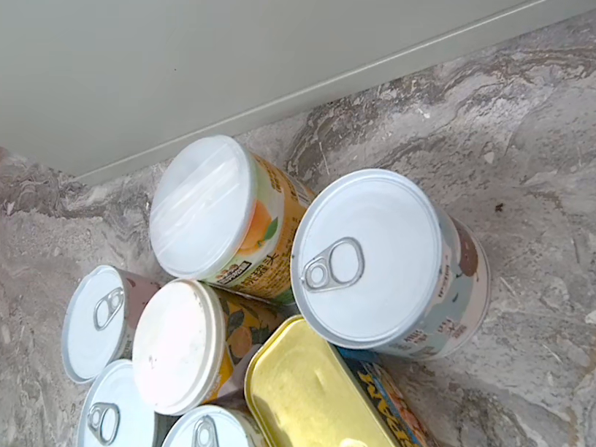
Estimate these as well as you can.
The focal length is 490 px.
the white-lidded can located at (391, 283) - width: 9.0 cm
